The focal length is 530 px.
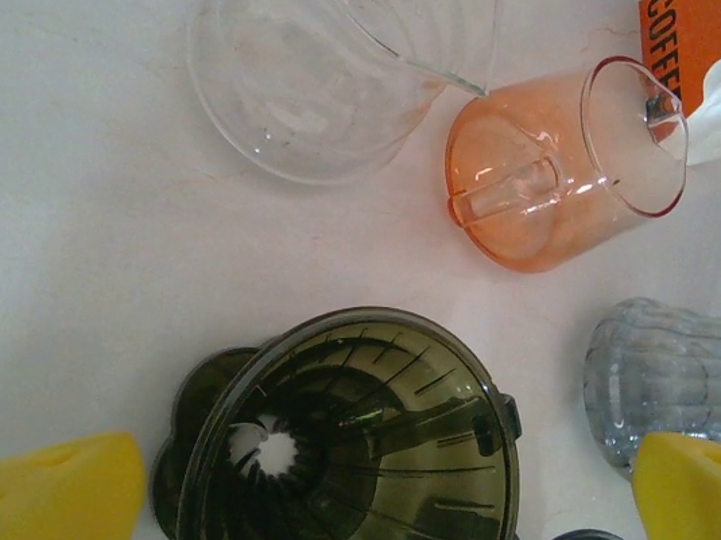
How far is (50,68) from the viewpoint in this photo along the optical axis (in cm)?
19.7

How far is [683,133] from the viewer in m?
0.25

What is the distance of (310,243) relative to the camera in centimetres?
23.8

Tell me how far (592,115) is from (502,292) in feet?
0.35

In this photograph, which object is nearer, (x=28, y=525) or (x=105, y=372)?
(x=28, y=525)

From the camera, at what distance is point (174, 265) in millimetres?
208

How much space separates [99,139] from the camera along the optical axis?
0.20 meters

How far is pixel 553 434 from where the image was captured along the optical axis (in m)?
0.29

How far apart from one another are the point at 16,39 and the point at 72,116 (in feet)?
0.10

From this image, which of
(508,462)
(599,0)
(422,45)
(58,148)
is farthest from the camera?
(599,0)

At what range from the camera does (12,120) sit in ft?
0.62

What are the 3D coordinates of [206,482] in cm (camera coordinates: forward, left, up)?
(12.9, 3.7, -5.1)

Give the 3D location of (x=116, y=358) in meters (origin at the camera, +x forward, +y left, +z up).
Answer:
(0.194, 0.088, -0.032)

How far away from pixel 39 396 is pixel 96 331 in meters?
0.03

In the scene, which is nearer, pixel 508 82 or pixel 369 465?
pixel 369 465

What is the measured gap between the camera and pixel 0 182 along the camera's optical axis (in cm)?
18.4

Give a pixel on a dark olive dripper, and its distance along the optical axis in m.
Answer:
(353, 458), 0.207 m

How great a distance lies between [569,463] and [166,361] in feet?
0.75
